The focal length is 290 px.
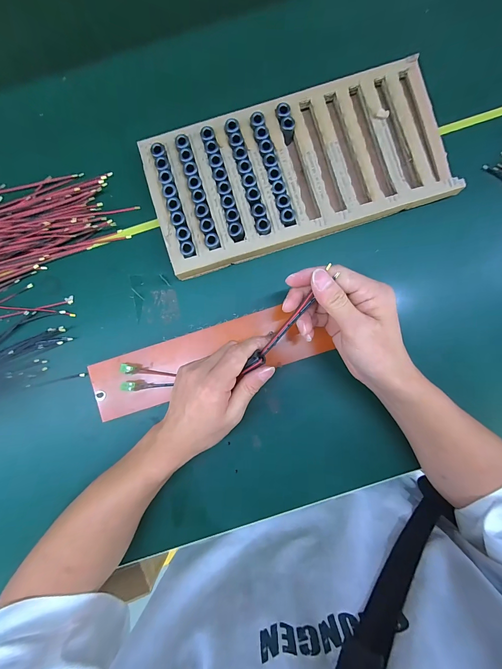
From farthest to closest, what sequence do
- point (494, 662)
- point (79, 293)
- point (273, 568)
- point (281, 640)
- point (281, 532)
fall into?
1. point (79, 293)
2. point (281, 532)
3. point (273, 568)
4. point (281, 640)
5. point (494, 662)

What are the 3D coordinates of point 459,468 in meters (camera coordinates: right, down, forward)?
(0.205, 0.132, 0.281)

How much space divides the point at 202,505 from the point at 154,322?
0.235m

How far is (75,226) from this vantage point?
14.48 inches

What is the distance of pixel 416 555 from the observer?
0.249 metres

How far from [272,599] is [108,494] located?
0.188m

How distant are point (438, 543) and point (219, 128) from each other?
0.499m

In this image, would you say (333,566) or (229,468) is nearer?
(333,566)

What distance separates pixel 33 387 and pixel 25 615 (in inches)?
8.91

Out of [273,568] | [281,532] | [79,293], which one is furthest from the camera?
[79,293]

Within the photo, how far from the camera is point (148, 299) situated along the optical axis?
0.366 meters

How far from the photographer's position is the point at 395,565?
0.241 m

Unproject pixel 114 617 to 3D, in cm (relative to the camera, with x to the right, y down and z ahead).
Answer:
(-14.0, 28.9, 29.2)

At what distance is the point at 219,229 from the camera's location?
1.109ft

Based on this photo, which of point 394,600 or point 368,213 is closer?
point 394,600

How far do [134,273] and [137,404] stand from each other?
6.56 inches

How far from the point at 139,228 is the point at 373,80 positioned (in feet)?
1.120

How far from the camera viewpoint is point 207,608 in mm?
245

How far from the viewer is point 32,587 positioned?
280 millimetres

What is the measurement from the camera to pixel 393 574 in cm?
23.1

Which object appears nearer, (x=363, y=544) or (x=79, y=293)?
(x=363, y=544)

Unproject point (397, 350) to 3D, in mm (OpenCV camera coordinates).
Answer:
(131, 15, 257)

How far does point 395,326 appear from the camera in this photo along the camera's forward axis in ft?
0.835
